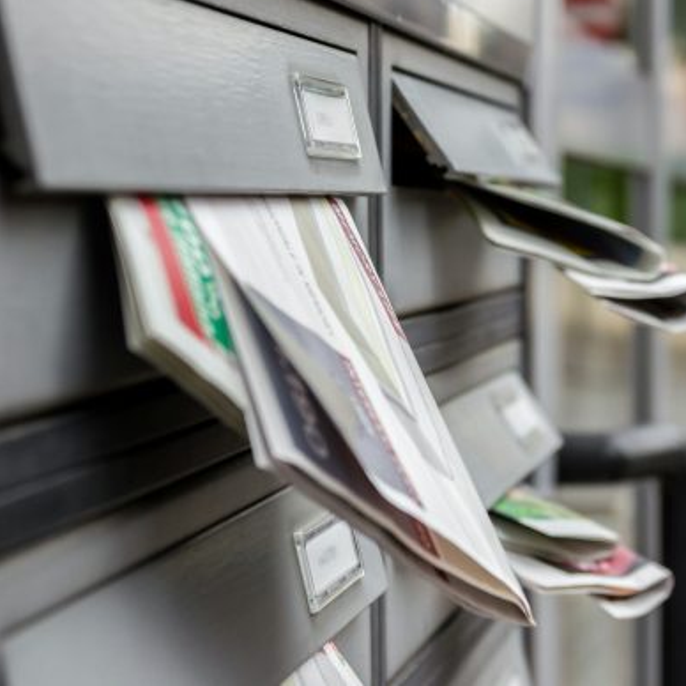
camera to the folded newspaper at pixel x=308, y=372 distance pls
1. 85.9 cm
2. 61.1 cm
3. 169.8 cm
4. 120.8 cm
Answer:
4
